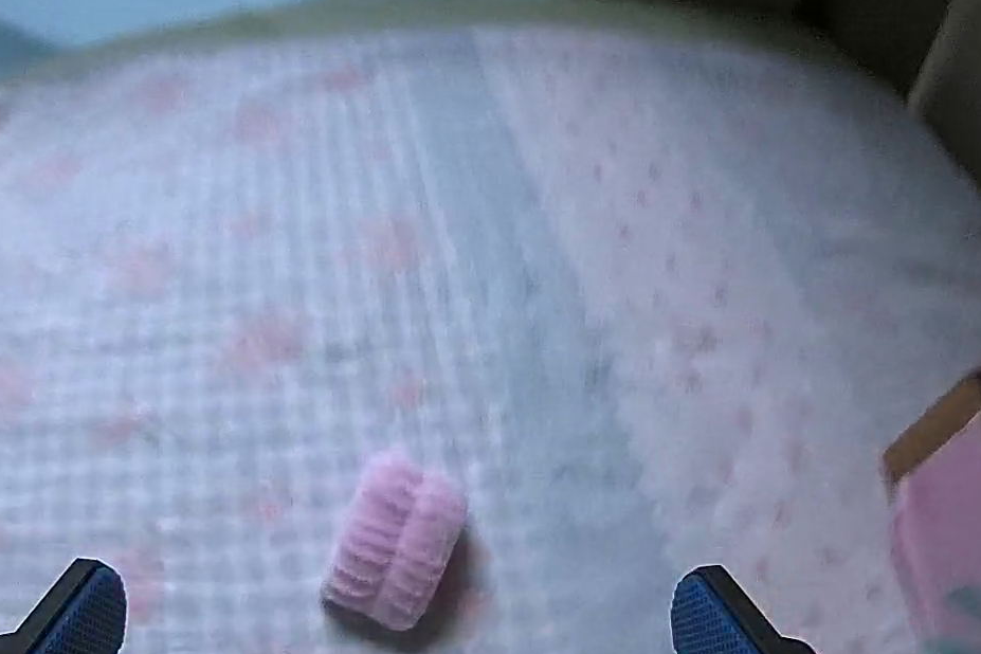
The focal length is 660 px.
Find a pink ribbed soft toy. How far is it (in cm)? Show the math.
Pixel: (397, 546)
Endpoints: (362, 618), (427, 469)
Size in pixels = sqrt((427 - 362)**2 + (618 - 469)**2) = 163 px
True size ~ 7.5 cm
Distance from the camera = focal length * true size / size in pixels = 660 * 7.5 / 163 = 30.4 cm
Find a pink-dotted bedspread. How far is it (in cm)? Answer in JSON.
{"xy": [296, 287], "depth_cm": 40.3}
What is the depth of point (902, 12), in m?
0.581
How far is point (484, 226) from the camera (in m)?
0.428
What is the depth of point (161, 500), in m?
0.331
